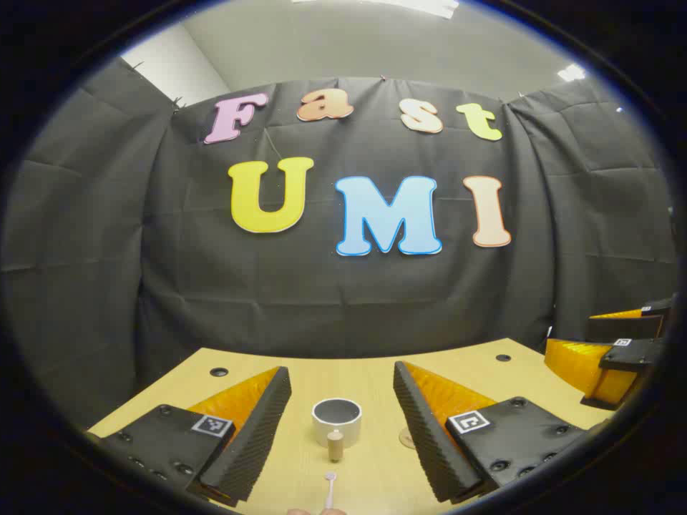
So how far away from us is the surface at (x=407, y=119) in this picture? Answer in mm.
In camera coordinates, the surface at (x=407, y=119) has a depth of 667 mm.
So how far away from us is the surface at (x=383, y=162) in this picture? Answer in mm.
In camera coordinates, the surface at (x=383, y=162) has a depth of 694 mm.
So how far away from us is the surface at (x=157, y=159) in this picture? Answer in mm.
In camera coordinates, the surface at (x=157, y=159) has a depth of 684 mm.
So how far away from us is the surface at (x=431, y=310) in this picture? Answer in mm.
In camera coordinates, the surface at (x=431, y=310) has a depth of 710 mm.
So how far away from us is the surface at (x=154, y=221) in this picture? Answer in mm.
In camera coordinates, the surface at (x=154, y=221) has a depth of 686 mm.
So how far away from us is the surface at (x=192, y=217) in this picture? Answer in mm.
In camera coordinates, the surface at (x=192, y=217) has a depth of 697 mm.
